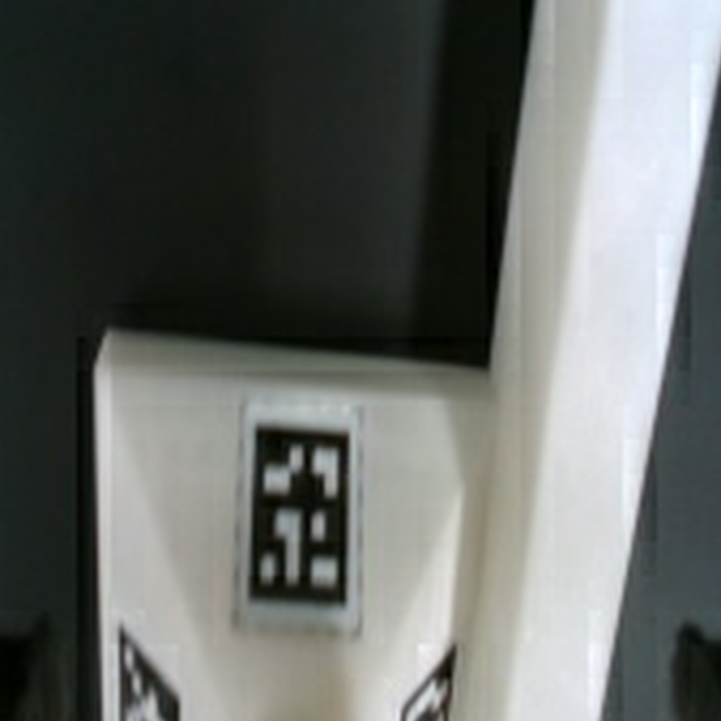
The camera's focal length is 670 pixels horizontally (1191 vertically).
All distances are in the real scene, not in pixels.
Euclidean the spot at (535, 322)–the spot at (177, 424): 7.2 cm
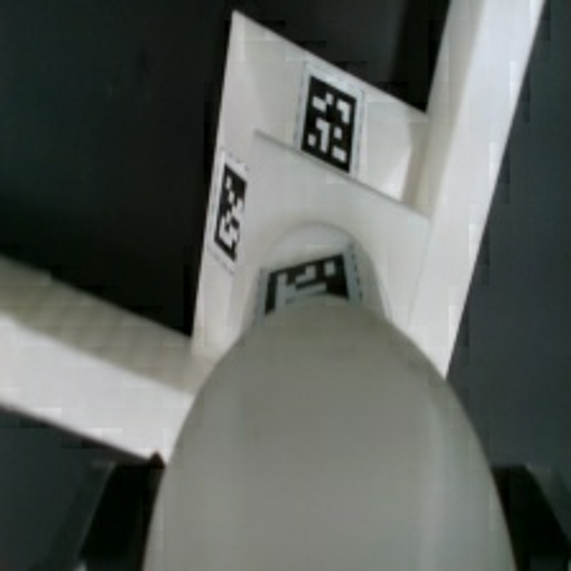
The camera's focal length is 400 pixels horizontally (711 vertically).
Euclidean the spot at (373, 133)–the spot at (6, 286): 15.8 cm
